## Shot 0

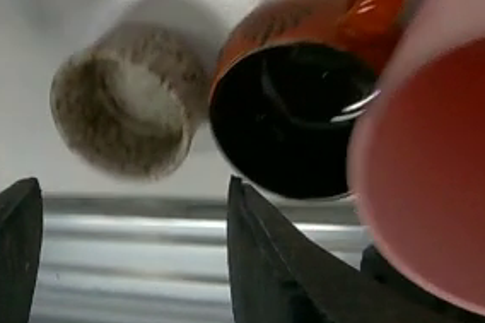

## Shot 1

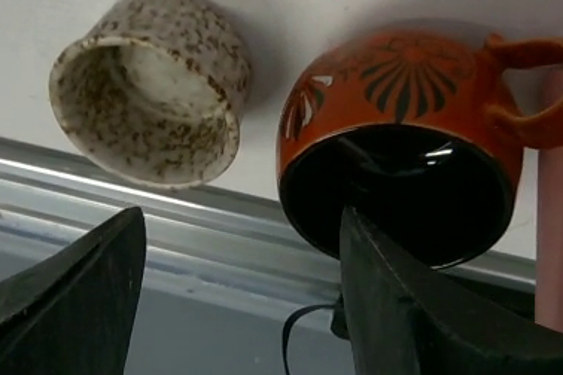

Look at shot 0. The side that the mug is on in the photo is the left.
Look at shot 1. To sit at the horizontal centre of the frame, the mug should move left.
